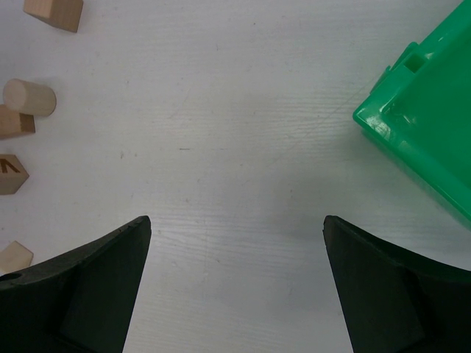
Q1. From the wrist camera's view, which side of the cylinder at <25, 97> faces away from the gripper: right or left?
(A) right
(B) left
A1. (B)

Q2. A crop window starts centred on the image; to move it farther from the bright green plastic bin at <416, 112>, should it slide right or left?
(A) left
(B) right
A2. (A)

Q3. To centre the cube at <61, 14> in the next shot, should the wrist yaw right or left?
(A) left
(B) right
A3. (A)

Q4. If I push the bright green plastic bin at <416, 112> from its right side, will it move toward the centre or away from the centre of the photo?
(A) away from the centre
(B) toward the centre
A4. (B)

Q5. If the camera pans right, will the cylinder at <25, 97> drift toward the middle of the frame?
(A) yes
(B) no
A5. (B)

